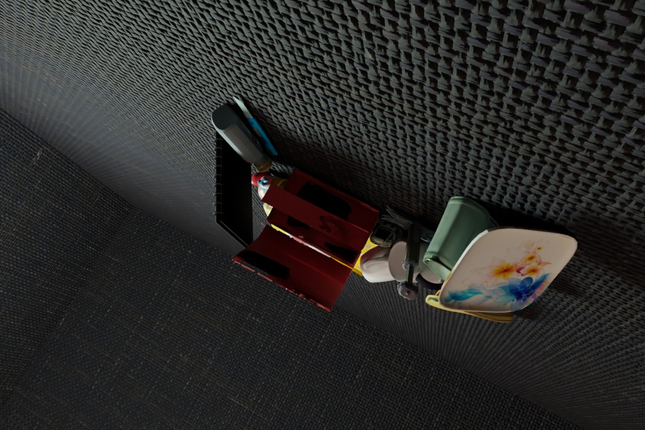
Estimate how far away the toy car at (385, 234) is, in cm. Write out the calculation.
Opposite edges: (375, 226), (402, 239)
Actual size ≈ 6.1 cm
Size in pixels = √((402 − 375)² + (239 − 226)²) = 30 px
Focal length ≈ 550 px
Depth = focal length × actual size / size in pixels = 550 × 6.1 / 30 = 111.8 cm
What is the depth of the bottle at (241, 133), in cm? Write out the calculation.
Opposite edges: (215, 109), (268, 169)
Actual size ≈ 15.5 cm
Size in pixels = √((268 − 215)² + (169 − 109)²) = 80 px
Depth = focal length × actual size / size in pixels = 550 × 15.5 / 80 = 106.6 cm
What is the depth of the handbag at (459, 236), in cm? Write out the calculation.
Opposite edges: (480, 205), (424, 264)
Actual size ≈ 13.2 cm
Size in pixels = √((480 − 424)² + (264 − 205)²) = 81 px
Depth = focal length × actual size / size in pixels = 550 × 13.2 / 81 = 89.6 cm
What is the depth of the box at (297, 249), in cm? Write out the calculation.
Opposite edges: (252, 177), (370, 236)
Actual size ≈ 26.8 cm
Size in pixels = √((370 − 252)² + (236 − 177)²) = 132 px
Depth = focal length × actual size / size in pixels = 550 × 26.8 / 132 = 111.7 cm
